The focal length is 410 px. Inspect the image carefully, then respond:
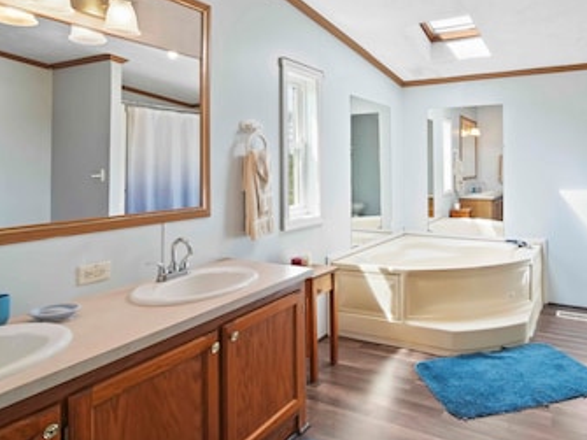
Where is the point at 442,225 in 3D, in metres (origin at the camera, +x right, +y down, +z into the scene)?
(1.78, 0.06, 4.55)

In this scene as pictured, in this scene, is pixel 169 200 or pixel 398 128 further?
pixel 398 128

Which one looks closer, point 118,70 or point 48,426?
point 48,426

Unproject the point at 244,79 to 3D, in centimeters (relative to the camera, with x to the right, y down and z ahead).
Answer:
(-27, -87, 255)

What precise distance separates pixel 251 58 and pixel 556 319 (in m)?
3.31

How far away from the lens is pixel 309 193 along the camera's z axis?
10.6 feet

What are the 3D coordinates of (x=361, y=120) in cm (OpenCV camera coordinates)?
(77, -110, 427)

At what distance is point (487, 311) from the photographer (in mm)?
3020

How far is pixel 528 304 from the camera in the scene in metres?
3.08

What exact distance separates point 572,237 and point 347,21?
9.50ft

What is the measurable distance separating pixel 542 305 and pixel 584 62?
238 cm

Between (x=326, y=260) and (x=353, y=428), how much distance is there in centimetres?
135

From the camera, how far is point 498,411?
86.3 inches

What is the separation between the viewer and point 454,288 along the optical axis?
9.86ft

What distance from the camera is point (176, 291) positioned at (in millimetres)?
2115

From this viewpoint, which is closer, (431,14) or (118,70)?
(118,70)

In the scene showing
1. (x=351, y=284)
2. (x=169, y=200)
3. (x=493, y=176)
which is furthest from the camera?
(x=493, y=176)

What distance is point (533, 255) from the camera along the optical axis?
312cm

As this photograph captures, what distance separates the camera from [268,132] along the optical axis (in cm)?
274

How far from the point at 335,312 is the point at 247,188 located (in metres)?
1.09

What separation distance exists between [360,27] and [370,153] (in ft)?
4.81

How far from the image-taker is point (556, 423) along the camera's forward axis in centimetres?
204

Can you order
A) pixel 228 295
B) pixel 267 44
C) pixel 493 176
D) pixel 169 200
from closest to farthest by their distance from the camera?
pixel 228 295
pixel 169 200
pixel 267 44
pixel 493 176
